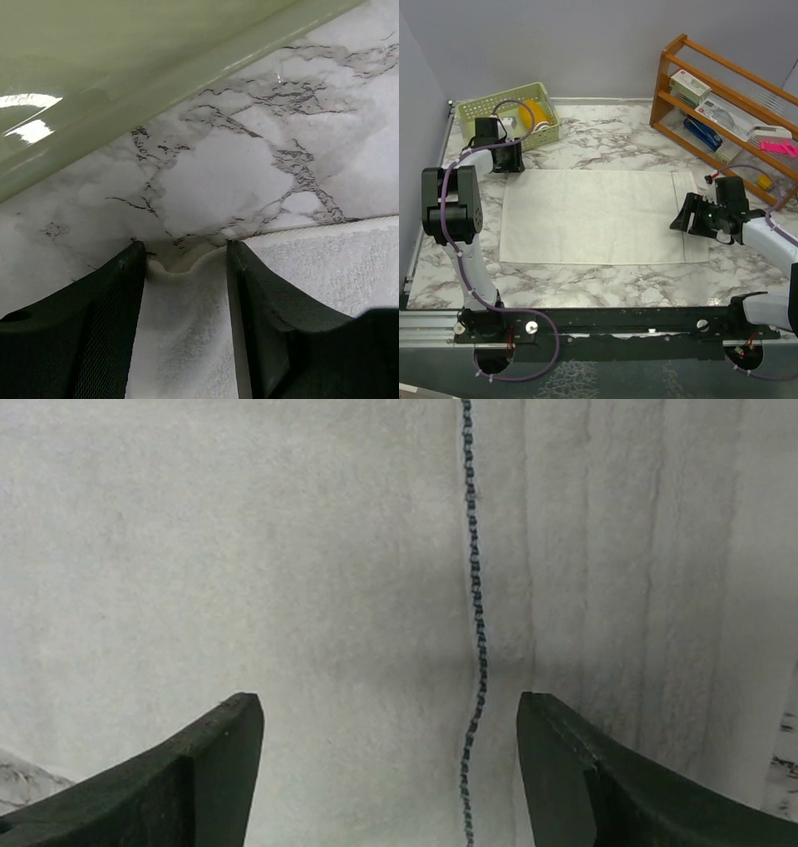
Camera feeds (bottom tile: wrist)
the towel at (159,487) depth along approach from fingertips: 3.2 in.
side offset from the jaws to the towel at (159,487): Left: 2.9 in.
